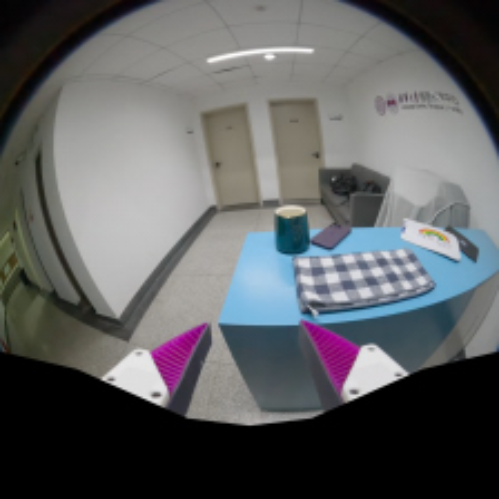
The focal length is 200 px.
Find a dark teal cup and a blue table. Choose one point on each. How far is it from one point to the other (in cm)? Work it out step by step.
Dark teal cup: pixel (292, 228), depth ≈ 52.3 cm
Blue table: pixel (268, 312), depth ≈ 38.6 cm
Offset across the image ≈ 20.4 cm
Depth offset = 52.3 − 38.6 = 13.7 cm
Distance = √(offset across the image² + depth offset²) = √(20.4² + 13.7²) = 24.6 cm
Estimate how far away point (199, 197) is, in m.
3.56
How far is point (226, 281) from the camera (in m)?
2.01
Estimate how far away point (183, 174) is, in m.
2.95
